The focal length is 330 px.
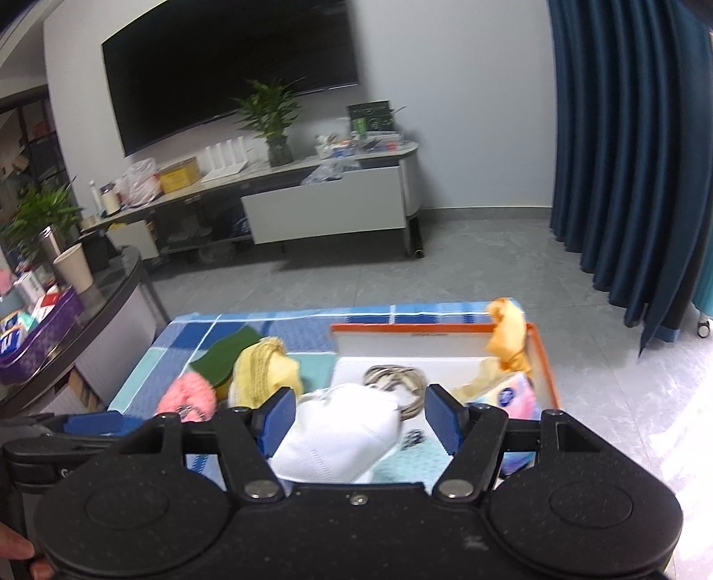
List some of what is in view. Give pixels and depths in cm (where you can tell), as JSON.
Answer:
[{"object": "mask", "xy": [339, 437], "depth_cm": 26.1}, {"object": "glass side table", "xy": [89, 304]}]

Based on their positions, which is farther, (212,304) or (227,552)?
(212,304)

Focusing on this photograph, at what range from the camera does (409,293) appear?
1.152 m

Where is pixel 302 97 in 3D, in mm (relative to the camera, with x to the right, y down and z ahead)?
(-261, -968, 1245)

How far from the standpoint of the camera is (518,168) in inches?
53.40

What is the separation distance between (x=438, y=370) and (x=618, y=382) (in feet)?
2.308

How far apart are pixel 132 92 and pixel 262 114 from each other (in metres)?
0.899

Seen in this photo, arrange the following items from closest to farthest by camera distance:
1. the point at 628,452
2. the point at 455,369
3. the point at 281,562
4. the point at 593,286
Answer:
1. the point at 281,562
2. the point at 455,369
3. the point at 628,452
4. the point at 593,286

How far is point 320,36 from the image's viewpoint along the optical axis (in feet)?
3.359

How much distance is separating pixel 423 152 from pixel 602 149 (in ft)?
2.673

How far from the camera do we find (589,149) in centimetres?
92.1

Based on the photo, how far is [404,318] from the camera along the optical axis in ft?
1.422

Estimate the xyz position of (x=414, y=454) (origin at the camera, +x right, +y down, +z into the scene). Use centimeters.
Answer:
(3.8, 9.9, 21.7)

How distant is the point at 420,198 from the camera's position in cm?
140.7

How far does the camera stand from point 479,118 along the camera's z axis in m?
1.242

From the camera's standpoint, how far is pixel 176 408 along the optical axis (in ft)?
1.021

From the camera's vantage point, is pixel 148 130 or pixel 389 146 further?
pixel 148 130

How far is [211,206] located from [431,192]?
1.050 metres
